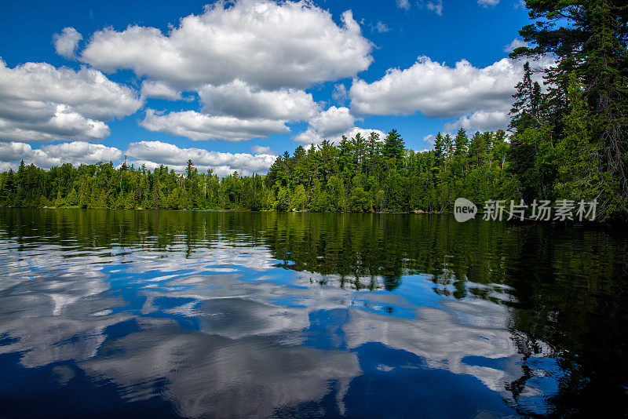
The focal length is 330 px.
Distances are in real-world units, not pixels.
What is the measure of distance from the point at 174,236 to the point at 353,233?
46.1 ft

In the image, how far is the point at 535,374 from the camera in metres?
4.29

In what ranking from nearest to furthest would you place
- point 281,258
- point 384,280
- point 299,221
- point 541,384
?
point 541,384 → point 384,280 → point 281,258 → point 299,221

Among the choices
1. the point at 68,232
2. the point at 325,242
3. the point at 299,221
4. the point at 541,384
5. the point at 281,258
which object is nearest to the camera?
the point at 541,384

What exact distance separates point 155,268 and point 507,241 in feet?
71.1

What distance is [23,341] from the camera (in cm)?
509

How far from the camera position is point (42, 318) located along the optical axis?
609 cm

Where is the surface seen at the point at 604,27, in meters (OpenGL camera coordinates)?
(25.56, 16.01, -28.77)

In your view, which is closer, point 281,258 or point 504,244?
point 281,258

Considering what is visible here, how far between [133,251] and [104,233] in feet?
38.5

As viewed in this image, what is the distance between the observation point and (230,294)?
26.5 ft

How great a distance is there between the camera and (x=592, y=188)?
29.0m

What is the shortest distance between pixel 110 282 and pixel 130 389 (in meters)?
6.20

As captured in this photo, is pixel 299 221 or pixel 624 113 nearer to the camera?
pixel 624 113

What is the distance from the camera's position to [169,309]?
22.4 feet

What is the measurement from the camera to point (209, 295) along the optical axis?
7.96 metres

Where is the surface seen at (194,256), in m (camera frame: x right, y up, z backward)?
(-5.17, -2.02, -14.09)

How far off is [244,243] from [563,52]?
126ft

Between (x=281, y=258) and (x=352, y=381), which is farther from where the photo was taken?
(x=281, y=258)

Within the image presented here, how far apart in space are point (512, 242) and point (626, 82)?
21.6 meters

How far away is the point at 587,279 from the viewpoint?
33.8ft

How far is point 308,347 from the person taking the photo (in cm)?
501

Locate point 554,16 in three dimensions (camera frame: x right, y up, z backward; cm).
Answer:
(2405, 1926, -3262)
